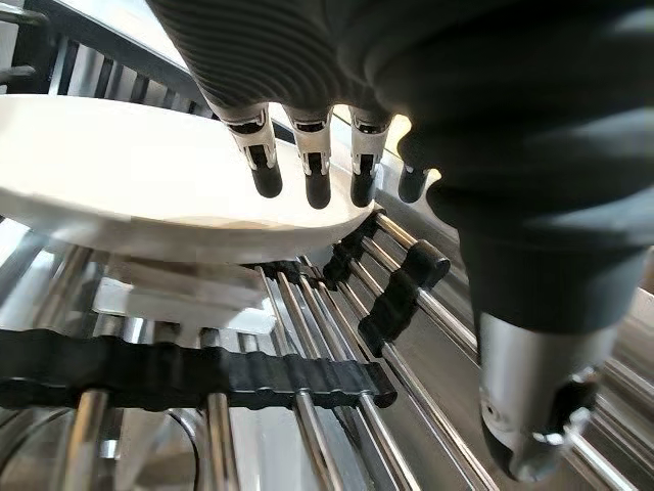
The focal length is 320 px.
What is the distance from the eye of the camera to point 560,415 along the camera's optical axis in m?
0.069

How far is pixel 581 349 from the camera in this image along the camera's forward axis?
0.199ft

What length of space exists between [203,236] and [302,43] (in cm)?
7.9

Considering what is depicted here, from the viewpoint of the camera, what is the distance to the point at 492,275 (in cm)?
6.2

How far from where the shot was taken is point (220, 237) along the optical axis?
0.412 ft

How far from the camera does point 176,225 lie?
114 mm

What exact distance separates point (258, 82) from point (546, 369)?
90 millimetres

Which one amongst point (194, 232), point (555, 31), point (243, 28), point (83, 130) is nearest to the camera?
point (555, 31)

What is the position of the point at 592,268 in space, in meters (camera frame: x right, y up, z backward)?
(0.043, -0.001, -0.053)

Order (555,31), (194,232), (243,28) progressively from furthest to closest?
(194,232) > (243,28) > (555,31)

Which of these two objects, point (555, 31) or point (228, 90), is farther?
point (228, 90)

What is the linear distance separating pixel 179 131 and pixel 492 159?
30.7 centimetres

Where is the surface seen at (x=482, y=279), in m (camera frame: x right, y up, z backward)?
(0.030, -0.003, -0.065)

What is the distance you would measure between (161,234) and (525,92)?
11.6 centimetres

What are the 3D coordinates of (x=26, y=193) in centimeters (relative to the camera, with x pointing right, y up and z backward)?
(-10.3, 2.3, -10.7)

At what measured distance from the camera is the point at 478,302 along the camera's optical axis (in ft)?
0.226

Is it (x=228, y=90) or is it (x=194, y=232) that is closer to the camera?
(x=228, y=90)

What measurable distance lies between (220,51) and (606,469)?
19.6 centimetres

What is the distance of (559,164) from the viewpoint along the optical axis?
4.6 cm

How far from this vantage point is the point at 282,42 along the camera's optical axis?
2.53 inches

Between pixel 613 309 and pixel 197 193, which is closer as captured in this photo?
pixel 613 309

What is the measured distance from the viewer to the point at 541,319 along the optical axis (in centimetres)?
6.0
